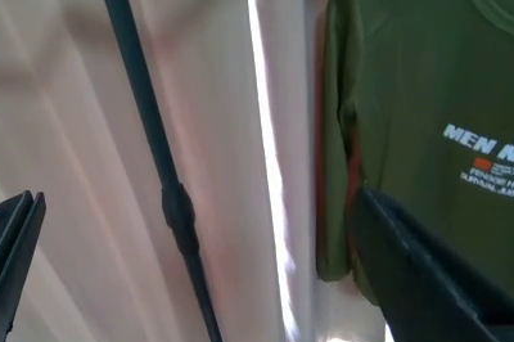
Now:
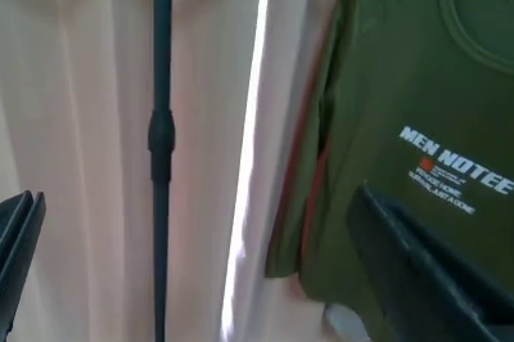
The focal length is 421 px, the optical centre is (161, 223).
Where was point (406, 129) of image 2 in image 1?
[450, 127]
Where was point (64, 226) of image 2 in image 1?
[104, 284]
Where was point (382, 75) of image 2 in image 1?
[410, 71]
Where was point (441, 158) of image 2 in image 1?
[502, 155]
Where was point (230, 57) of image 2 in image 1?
[231, 86]
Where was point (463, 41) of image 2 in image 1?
[507, 25]
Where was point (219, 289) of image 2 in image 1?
[274, 300]
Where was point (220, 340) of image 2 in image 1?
[286, 338]
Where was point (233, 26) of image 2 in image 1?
[226, 56]
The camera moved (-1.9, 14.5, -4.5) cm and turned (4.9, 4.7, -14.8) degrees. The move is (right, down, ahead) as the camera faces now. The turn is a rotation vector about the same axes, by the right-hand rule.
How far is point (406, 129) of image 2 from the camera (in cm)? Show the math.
In image 1: (450, 127)
Lens distortion: too large to triangulate
Depth by eye ≈ 57.3 cm
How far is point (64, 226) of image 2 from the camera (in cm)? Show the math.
In image 1: (104, 284)
Lens distortion: small
With the camera's turn undone = (104, 284) rotated by (-4.9, -4.7, 14.8) degrees = (49, 300)
Shift in y = 300 - 226 = 74 px
Pixels from centre = 300 - 223 = 77 px
Depth = (focal length · move down - pixels from centre · move ahead) / shift = (421 · 14.5 - 77 · (-4.5)) / 74 = (6104.5 - (-346.5)) / 74 = 6451 / 74 = 87.2 cm
